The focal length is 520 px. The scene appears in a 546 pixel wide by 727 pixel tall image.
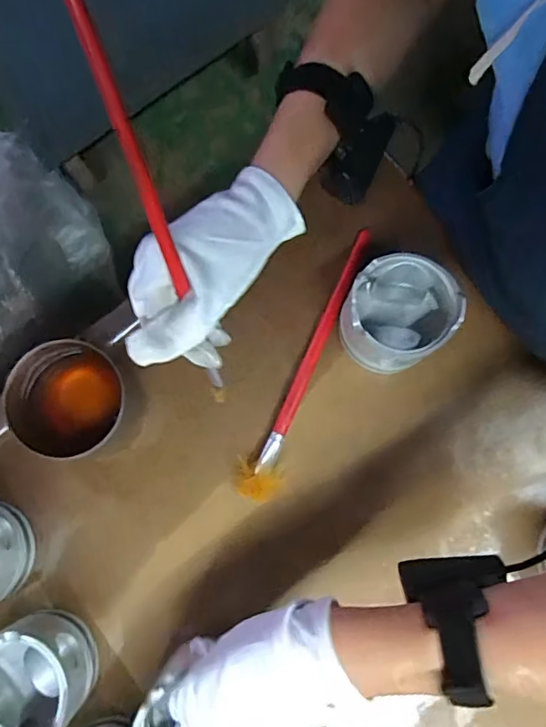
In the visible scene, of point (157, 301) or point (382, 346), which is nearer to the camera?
point (157, 301)

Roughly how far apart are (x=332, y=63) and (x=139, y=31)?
111.5 centimetres

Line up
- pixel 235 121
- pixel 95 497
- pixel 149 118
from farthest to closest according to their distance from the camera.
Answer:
pixel 235 121 → pixel 149 118 → pixel 95 497

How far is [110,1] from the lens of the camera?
111.8cm

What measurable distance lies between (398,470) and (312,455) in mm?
83

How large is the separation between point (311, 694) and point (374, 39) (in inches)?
17.39

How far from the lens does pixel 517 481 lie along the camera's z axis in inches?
19.56

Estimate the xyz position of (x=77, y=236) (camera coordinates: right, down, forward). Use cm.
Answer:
(-53.1, -34.5, 139.4)

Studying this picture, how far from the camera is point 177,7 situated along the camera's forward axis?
1.25 m

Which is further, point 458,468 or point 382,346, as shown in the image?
point 458,468

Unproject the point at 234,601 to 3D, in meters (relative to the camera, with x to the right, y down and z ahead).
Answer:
(-0.036, 0.223, 0.482)

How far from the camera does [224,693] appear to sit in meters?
0.33

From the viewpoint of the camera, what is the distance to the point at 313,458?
0.49m

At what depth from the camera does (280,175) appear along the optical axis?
36.6cm

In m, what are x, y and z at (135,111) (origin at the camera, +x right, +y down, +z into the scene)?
(-0.393, -0.717, 1.470)

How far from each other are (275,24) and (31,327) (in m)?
1.15

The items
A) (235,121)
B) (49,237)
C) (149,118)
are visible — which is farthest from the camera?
(235,121)

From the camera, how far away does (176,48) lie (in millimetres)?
1365

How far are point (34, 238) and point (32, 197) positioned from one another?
10.8 cm

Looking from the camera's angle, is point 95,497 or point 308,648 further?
point 95,497

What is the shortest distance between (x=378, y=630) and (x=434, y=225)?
0.39 metres

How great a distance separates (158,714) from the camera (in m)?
0.42

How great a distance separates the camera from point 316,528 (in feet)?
1.63
